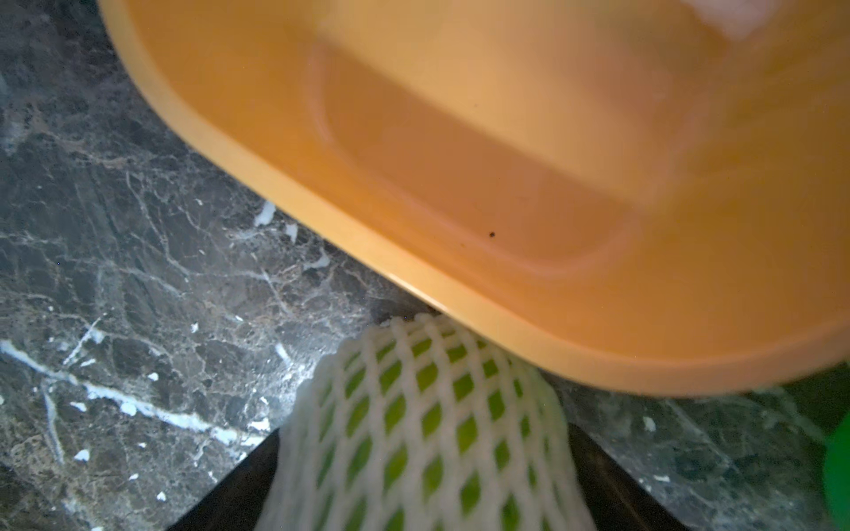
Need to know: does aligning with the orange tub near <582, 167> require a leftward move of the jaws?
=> No
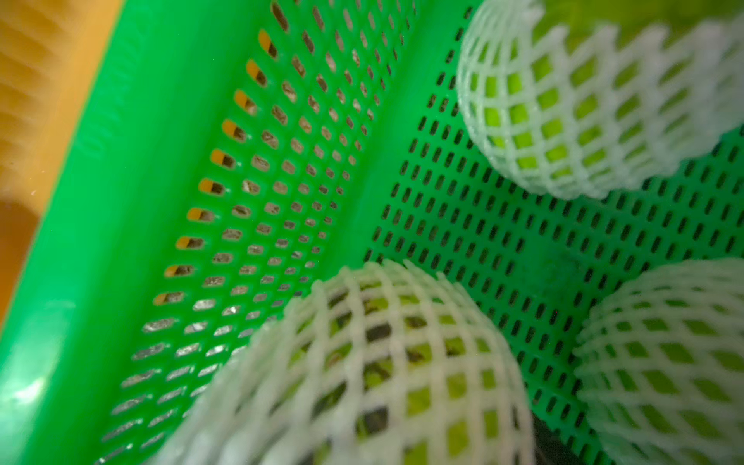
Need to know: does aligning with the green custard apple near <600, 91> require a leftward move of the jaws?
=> No
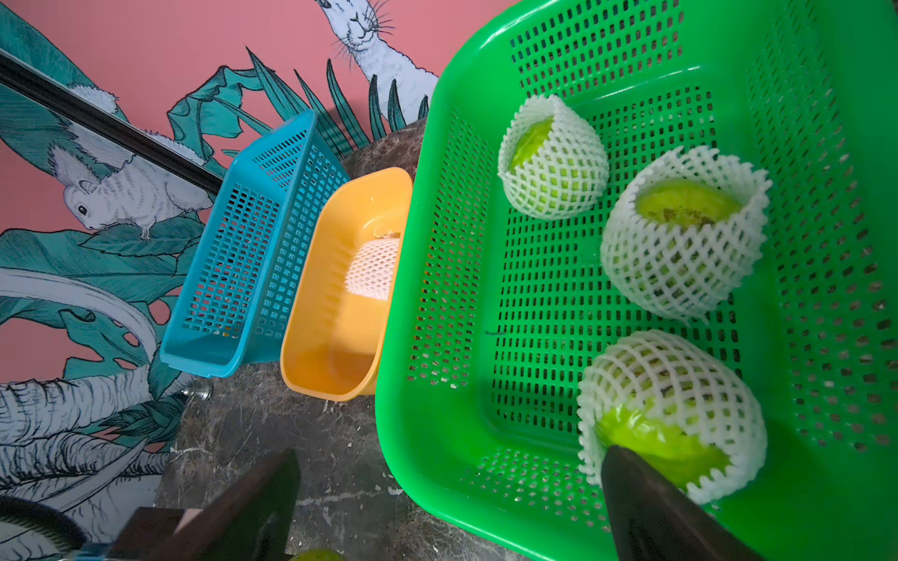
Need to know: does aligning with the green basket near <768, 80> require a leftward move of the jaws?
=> No
